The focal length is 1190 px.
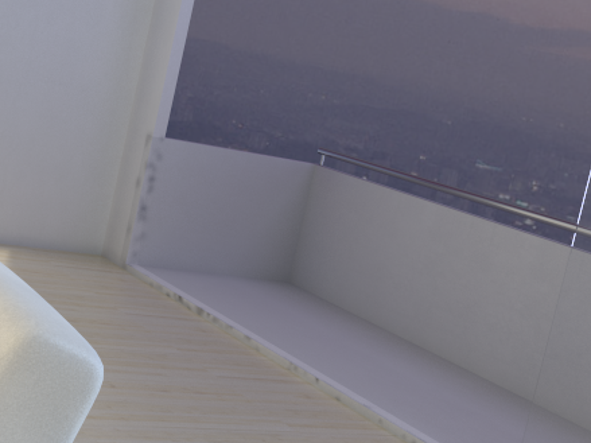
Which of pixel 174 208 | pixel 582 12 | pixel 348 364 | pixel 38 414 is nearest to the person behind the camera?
pixel 38 414

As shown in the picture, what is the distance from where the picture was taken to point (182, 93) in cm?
1018

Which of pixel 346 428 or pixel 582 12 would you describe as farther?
pixel 582 12

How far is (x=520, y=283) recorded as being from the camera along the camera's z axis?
5.81m

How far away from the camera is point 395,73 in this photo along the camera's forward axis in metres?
9.67

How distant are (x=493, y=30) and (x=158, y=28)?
359 centimetres

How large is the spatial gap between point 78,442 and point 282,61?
652cm

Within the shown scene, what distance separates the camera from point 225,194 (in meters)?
6.98

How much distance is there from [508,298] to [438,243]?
1.92ft

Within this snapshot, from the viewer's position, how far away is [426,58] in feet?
31.5

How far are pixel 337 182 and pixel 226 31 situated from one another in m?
3.36

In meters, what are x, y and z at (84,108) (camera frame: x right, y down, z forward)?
(-1.20, -0.64, 6.72)

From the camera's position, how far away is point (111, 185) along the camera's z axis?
6921mm

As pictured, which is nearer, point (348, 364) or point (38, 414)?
point (38, 414)

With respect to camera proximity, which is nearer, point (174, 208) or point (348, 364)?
point (348, 364)

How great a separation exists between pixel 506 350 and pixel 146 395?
6.91 ft

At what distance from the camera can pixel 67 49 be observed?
21.6 ft

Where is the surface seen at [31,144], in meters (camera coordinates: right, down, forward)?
(-1.48, -0.43, 6.60)

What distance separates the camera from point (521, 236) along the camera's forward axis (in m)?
5.84

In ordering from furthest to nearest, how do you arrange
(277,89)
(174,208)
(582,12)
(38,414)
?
1. (277,89)
2. (582,12)
3. (174,208)
4. (38,414)

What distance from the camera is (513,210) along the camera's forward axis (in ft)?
19.4

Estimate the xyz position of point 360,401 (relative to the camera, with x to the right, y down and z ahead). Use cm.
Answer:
(26, 73, 492)

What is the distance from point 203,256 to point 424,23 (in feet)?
11.5
